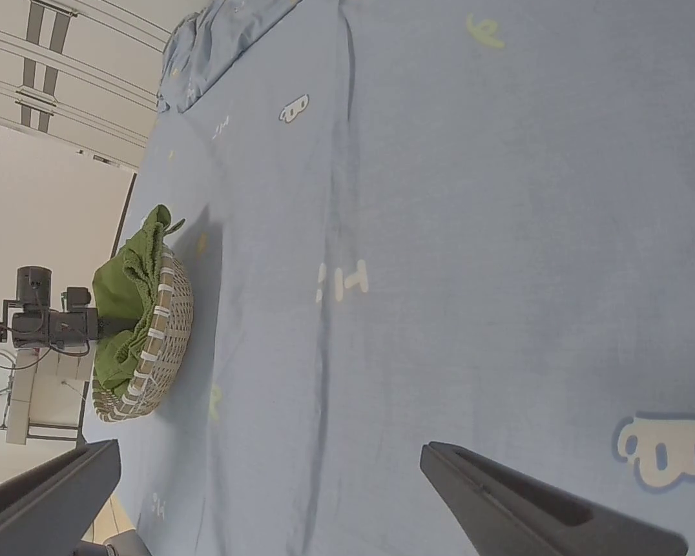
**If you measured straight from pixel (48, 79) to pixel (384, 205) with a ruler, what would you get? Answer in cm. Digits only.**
191

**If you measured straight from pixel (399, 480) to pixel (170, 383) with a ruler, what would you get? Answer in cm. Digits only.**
31

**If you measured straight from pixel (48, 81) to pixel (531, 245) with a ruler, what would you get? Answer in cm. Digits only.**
203

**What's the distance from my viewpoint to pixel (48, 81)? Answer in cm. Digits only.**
108

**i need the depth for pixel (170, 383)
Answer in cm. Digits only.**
37

